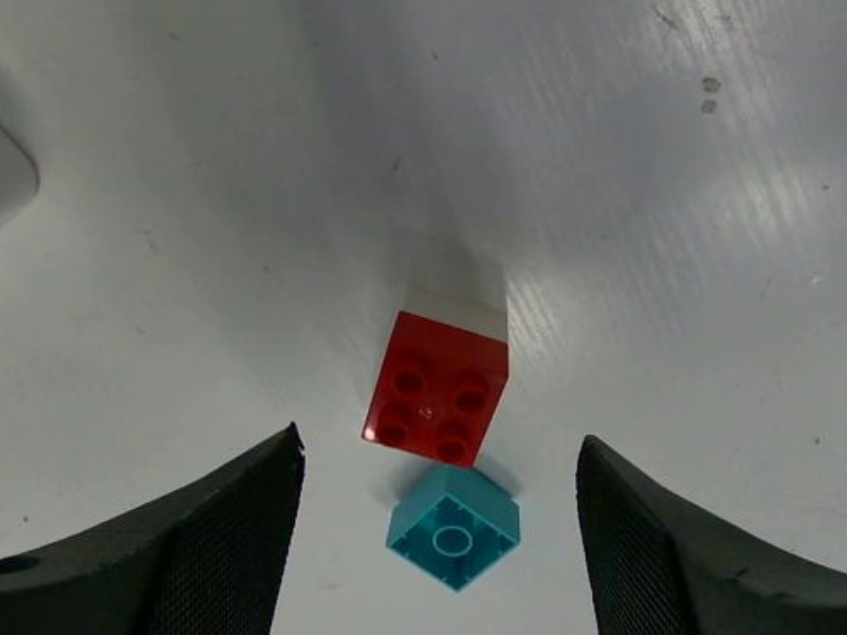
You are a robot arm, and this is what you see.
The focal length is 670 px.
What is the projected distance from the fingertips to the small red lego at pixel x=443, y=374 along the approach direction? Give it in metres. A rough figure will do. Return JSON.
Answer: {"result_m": 0.03}
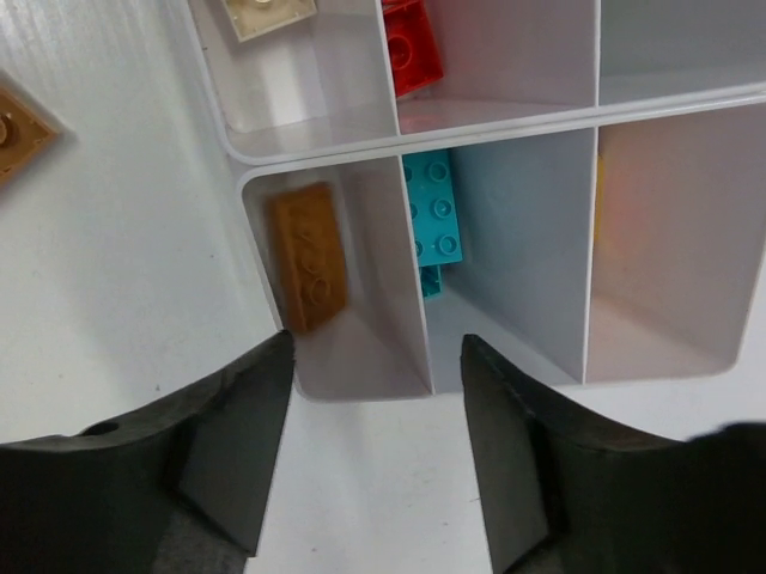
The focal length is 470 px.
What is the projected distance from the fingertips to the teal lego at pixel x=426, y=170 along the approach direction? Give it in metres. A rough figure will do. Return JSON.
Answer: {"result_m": 0.08}
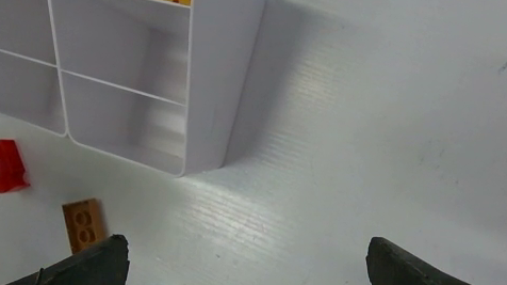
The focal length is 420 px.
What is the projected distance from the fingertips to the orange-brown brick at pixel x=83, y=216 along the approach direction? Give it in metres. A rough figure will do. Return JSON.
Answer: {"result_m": 0.14}
